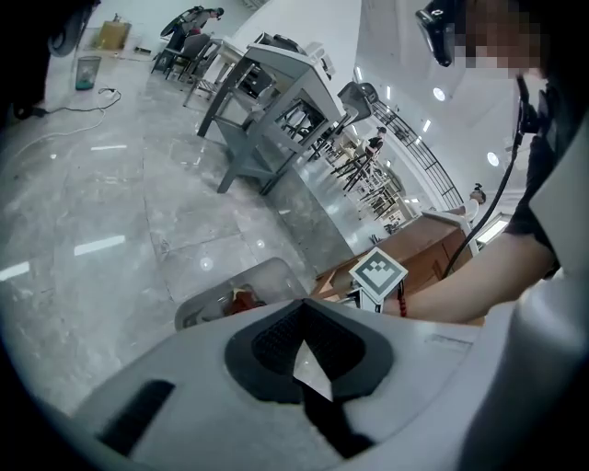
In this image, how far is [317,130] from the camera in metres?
0.700

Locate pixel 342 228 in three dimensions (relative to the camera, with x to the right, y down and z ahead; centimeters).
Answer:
(29.7, -2.0, 91.3)

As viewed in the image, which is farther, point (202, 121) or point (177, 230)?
point (202, 121)

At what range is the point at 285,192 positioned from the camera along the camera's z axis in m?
0.955

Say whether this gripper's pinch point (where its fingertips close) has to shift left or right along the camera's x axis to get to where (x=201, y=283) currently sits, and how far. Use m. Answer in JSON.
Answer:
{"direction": "left", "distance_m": 0.367}

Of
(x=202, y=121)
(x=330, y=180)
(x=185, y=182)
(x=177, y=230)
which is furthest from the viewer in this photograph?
(x=330, y=180)

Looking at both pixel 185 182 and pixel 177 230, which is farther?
pixel 185 182

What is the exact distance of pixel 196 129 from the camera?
0.830 m

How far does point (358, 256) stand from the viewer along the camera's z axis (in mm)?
754

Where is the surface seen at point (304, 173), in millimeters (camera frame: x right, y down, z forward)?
(40, -439, 997)

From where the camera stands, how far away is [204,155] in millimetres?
772

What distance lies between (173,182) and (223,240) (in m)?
0.397

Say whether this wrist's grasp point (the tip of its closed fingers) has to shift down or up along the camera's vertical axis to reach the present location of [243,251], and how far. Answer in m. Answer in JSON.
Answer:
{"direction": "down", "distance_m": 0.044}

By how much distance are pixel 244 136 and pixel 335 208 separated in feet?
3.064

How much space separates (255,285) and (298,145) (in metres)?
0.783

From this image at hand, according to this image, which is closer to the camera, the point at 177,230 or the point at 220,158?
the point at 177,230

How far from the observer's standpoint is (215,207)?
0.651 m

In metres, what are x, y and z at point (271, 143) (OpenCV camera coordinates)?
(-0.215, -0.686, 0.956)

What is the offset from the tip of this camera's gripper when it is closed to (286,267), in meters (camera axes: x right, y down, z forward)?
(-0.050, 0.071, 0.360)

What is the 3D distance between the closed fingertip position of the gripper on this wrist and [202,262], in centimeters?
53.5

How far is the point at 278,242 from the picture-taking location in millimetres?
854

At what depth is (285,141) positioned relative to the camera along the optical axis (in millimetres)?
654

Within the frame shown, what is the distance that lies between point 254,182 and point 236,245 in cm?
58.8

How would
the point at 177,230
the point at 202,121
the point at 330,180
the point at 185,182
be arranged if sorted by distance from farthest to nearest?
the point at 330,180 → the point at 202,121 → the point at 185,182 → the point at 177,230

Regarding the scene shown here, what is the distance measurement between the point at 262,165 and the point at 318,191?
1.439 ft

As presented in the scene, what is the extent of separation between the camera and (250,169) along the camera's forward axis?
2.304ft

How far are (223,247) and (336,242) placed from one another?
2.110ft
